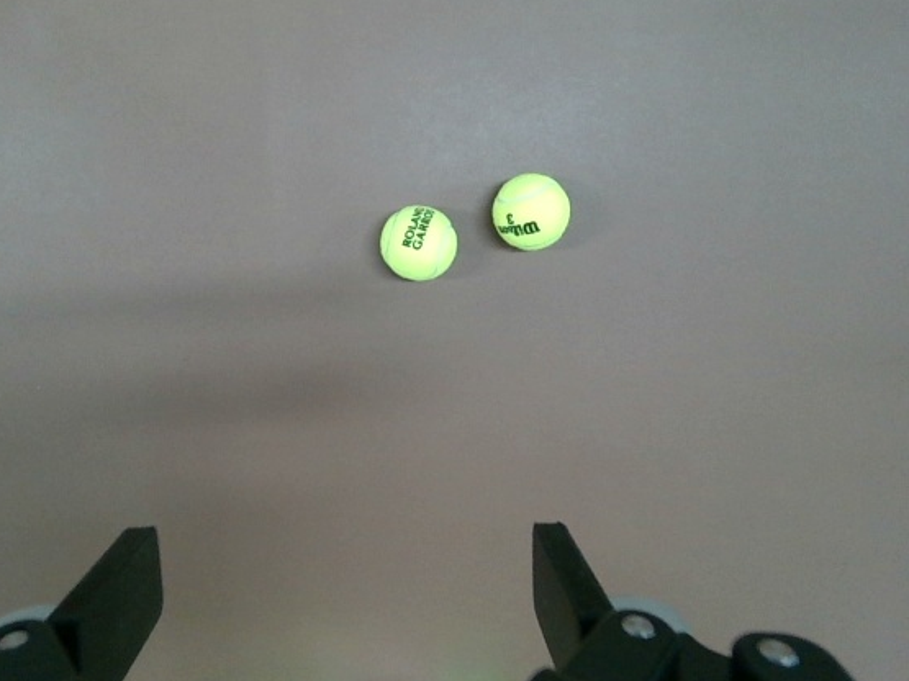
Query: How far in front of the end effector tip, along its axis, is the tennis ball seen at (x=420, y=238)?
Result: 39.4cm
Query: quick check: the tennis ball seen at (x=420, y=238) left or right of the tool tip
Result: right
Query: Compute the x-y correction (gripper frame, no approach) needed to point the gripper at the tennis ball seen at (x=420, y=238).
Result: right 4.2cm and up 7.3cm
